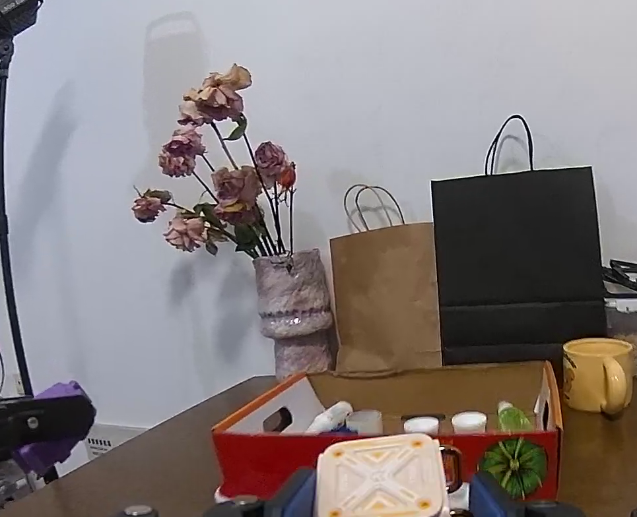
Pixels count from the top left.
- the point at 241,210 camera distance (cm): 81.0
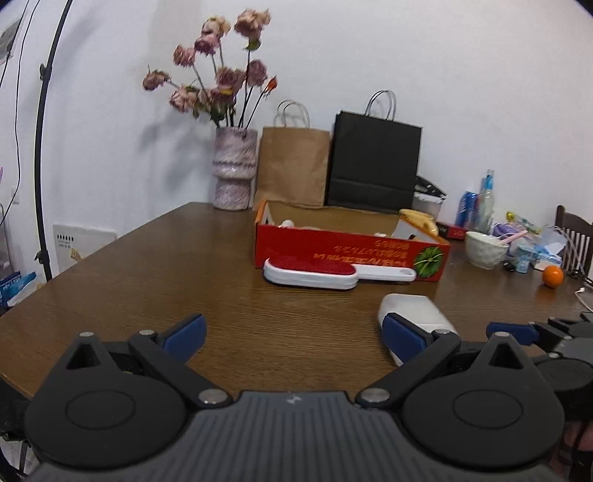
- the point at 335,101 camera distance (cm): 78.5
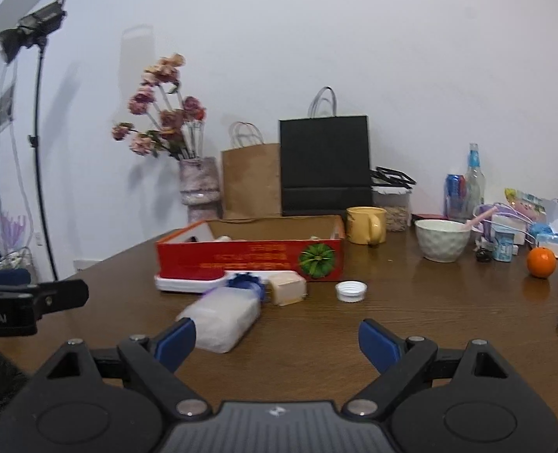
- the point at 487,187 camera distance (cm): 75.9
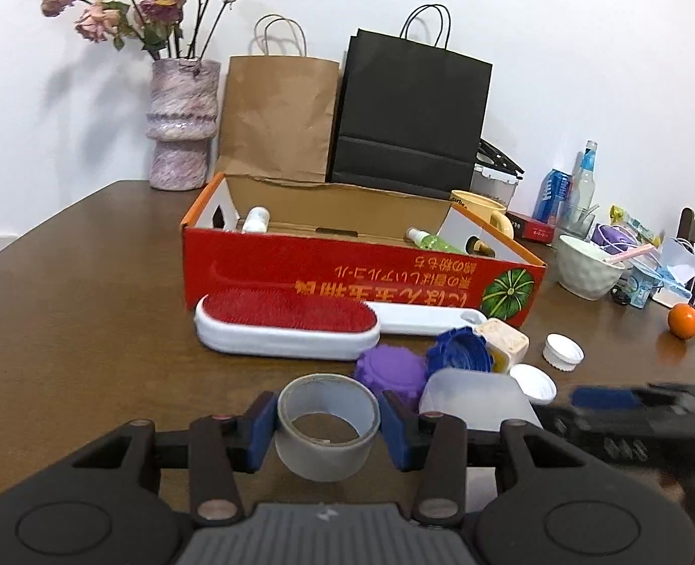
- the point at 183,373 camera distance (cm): 22.3
